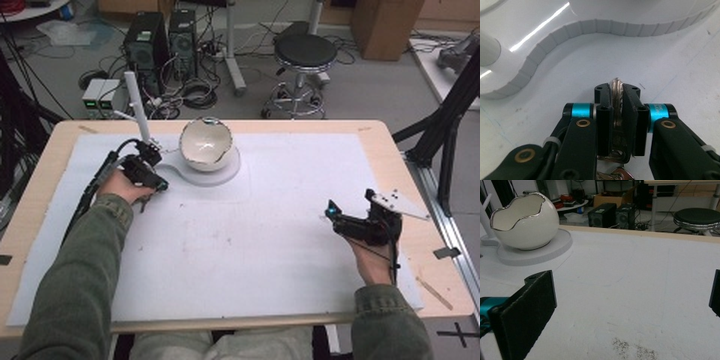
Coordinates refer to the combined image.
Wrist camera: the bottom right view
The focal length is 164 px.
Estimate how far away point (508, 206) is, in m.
0.37
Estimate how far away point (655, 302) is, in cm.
23.0
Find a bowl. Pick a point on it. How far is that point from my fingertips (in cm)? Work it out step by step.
Where the fingertips would meet: pixel (627, 279), depth: about 11.2 cm
Bowl: pixel (525, 222), depth: about 29.4 cm
Forward = object depth - fingertip depth = 29.4 - 11.2 = 18.2 cm
Right of the fingertips: about -17.1 cm
Down from the fingertips: about -9.1 cm
Straight-line distance = sqrt(forward^2 + right^2 + down^2) = sqrt(18.2^2 + (-17.1)^2 + (-9.1)^2) = 26.6 cm
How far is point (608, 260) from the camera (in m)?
0.33
